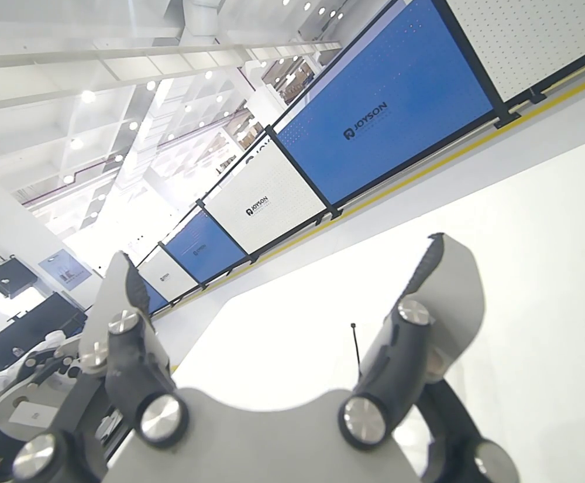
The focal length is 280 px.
Question: Which object lies further away from the lens, the surface at (329,188) or the surface at (142,29)?
1) the surface at (329,188)
2) the surface at (142,29)
Answer: 2)

Question: From the camera, how far is the surface at (87,11)?
1) 1.45 m
2) 5.22 m
3) 2.75 m
4) 9.91 m
Answer: 2)

Question: If you stretched a string from the surface at (111,243) straight to the surface at (254,69), how long would it be?
1) 6.94 m
2) 2.64 m
3) 1.62 m
4) 4.28 m
Answer: 1)

Question: Could you check if the surface at (254,69) is closer to the camera than 5 m?
1) Yes
2) No
Answer: 2)

